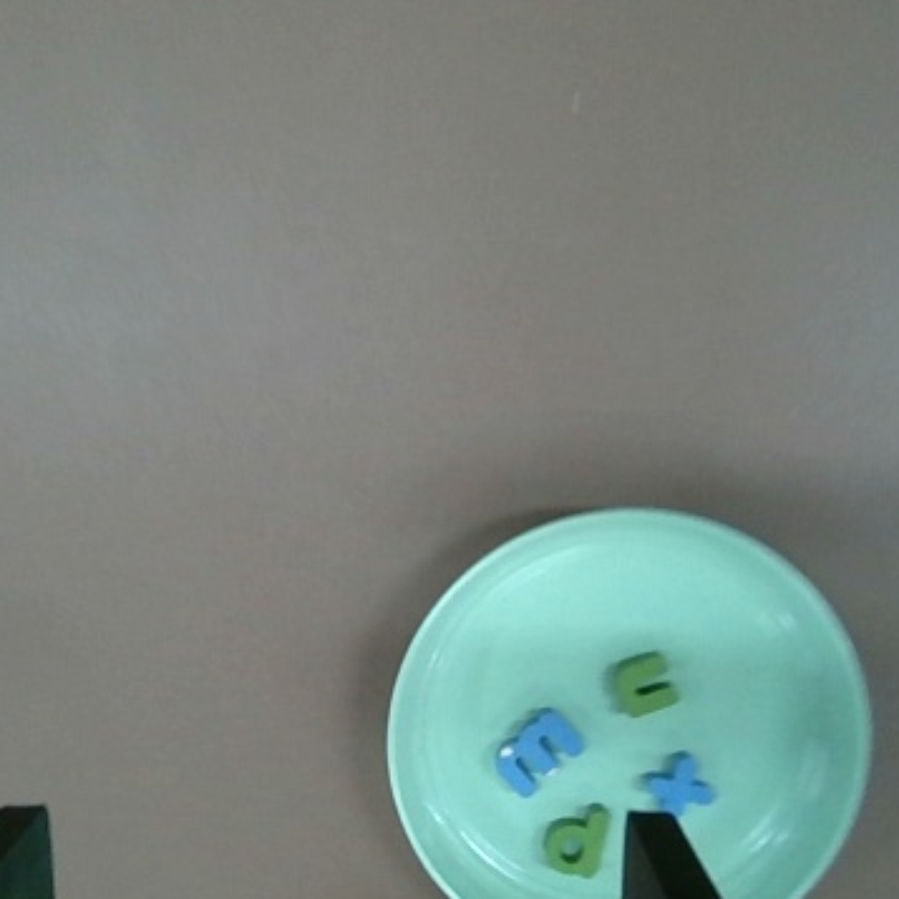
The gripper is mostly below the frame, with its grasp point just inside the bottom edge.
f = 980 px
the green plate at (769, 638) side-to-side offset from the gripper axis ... 0.171m right.
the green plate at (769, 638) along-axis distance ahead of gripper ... 0.259m.
